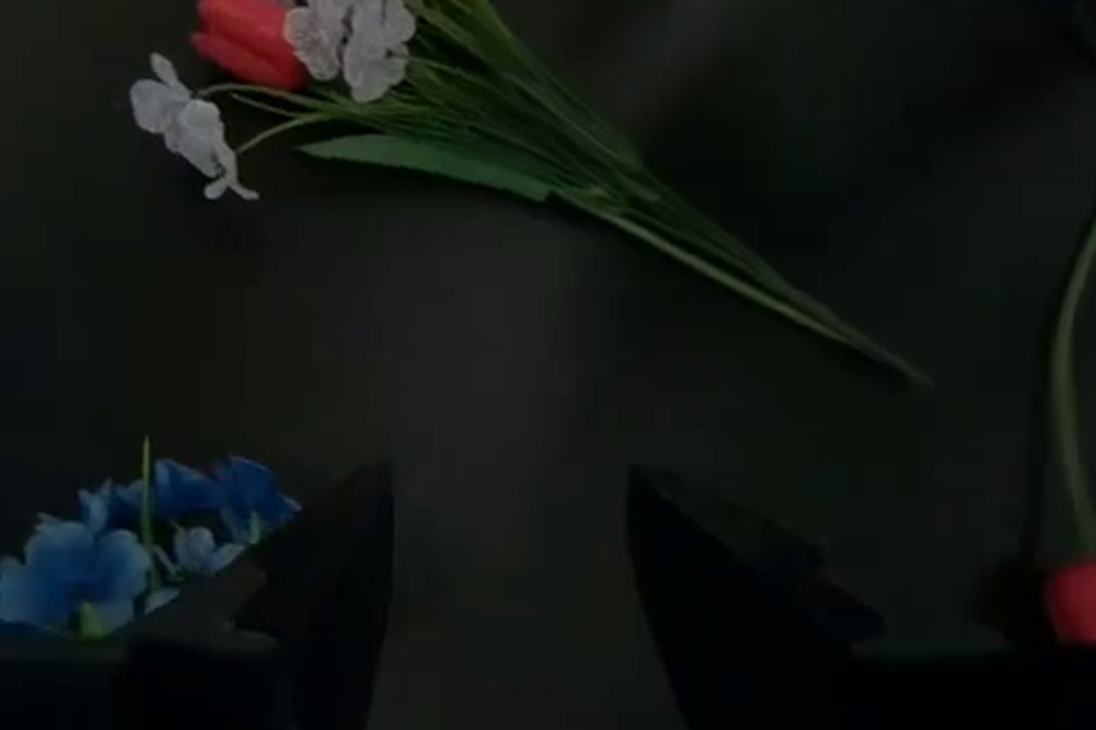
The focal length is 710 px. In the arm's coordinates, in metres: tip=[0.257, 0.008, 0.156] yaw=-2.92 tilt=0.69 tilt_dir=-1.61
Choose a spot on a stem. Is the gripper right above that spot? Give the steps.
Stem: at (1064, 343)
Spot straight below the gripper: (386, 559)
Gap right in the image ~ 0.323 m
Gap up in the image ~ 0.104 m
Image right, in the arm's axes = (cos(yaw), sin(yaw)) = (cos(-2.92), sin(-2.92)) = (-0.976, -0.220)
Image up, in the arm's axes = (-sin(yaw), cos(yaw)) = (0.220, -0.976)
Move = gap right * image right + gap up * image up = 0.323 * (-0.976, -0.220) + 0.104 * (0.220, -0.976) = (-0.292, -0.173) m
Target = tip + move = (0.257, 0.008) + (-0.292, -0.173) = (-0.035, -0.165) m
Length of the move = sqrt((-0.292)**2 + (-0.173)**2) = 0.339 m
Lined up (within 0.02 m)? 0.339 >= 0.02, so no
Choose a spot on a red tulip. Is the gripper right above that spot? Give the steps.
Red tulip: at (240, 40)
Spot straight below the gripper: (386, 559)
Gap right in the image ~ -0.065 m
Gap up in the image ~ 0.189 m
Image right, in the arm's axes = (cos(yaw), sin(yaw)) = (cos(-2.92), sin(-2.92)) = (-0.976, -0.220)
Image up, in the arm's axes = (-sin(yaw), cos(yaw)) = (0.220, -0.976)
Move = gap right * image right + gap up * image up = -0.065 * (-0.976, -0.220) + 0.189 * (0.220, -0.976) = (0.105, -0.170) m
Target = tip + move = (0.257, 0.008) + (0.105, -0.170) = (0.362, -0.162) m
Length of the move = sqrt(0.105**2 + (-0.170)**2) = 0.200 m
Lined up (within 0.02 m)? 0.200 >= 0.02, so no
